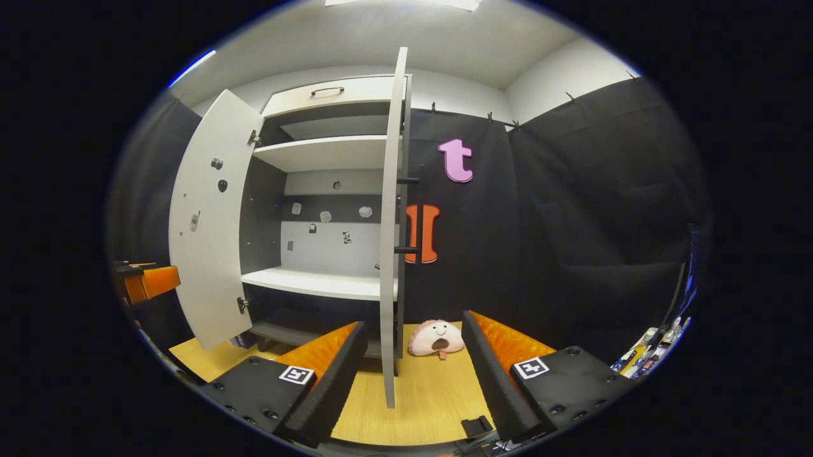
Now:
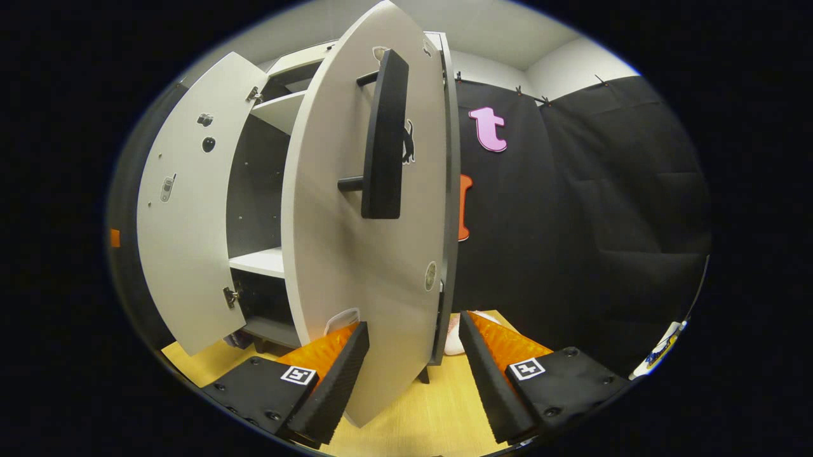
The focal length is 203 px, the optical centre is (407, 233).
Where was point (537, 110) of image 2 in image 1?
[506, 136]
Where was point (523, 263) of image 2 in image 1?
[488, 279]
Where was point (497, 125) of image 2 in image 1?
[464, 157]
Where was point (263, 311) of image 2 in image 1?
[265, 317]
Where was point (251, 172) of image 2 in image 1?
[255, 206]
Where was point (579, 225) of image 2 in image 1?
[541, 244]
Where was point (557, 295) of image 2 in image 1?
[523, 307]
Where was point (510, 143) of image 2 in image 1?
[477, 173]
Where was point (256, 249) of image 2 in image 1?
[261, 267]
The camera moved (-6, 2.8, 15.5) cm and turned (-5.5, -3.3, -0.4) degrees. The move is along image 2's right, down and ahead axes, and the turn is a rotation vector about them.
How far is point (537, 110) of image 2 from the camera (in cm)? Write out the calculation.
Match in image 1: (506, 136)
Lens distortion: too large to triangulate
Depth: about 79.4 cm
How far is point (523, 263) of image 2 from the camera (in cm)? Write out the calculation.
Match in image 1: (488, 279)
Lens distortion: too large to triangulate
Depth: about 83.8 cm
